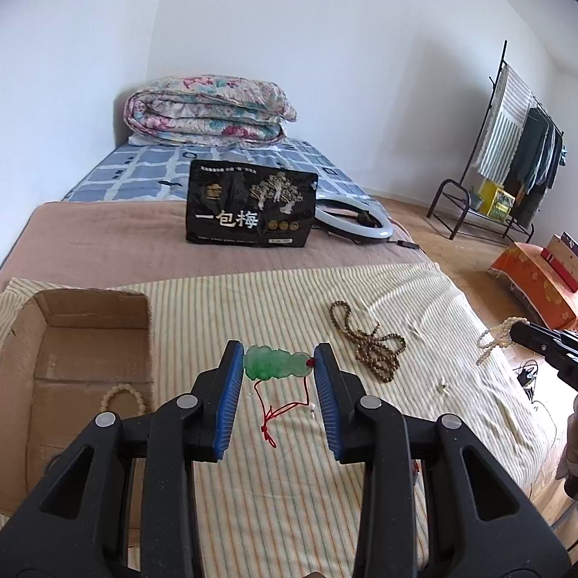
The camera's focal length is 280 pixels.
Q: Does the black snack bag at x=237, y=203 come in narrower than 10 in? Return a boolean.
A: True
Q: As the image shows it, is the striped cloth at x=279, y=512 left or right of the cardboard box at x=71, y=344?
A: Right
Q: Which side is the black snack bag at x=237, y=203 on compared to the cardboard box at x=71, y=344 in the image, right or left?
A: Right
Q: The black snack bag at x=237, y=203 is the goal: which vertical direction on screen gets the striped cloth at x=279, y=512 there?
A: Up
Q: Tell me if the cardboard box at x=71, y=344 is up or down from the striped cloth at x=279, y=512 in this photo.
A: Up
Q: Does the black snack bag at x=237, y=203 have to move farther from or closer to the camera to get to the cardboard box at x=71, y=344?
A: Closer
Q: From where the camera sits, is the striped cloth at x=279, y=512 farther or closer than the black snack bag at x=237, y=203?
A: Closer
